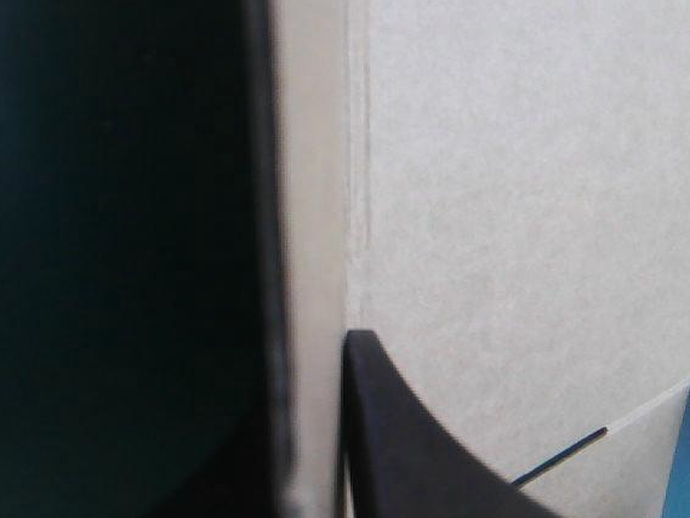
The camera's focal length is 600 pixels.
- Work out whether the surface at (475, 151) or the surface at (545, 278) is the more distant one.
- The surface at (545, 278)
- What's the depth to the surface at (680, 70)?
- 193 mm
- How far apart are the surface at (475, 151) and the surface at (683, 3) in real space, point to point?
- 89 mm
